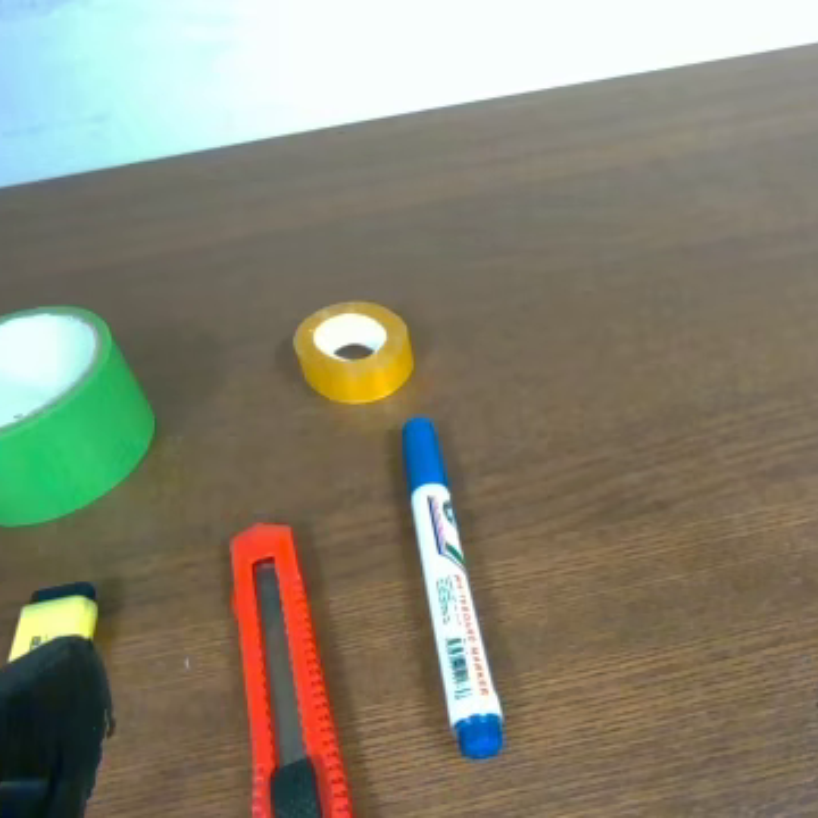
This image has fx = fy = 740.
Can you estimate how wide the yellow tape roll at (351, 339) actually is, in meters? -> I'd say 0.050 m.
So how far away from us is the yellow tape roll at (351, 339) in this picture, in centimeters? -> 36.5 cm from the camera.
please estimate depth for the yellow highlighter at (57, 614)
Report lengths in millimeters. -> The camera is 258 mm from the yellow highlighter at (57, 614).
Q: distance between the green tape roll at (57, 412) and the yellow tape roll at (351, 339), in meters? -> Best guess: 0.133 m.
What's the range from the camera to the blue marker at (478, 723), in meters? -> 0.213 m, roughly.
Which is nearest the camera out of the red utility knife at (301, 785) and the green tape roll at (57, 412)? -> The red utility knife is nearer.
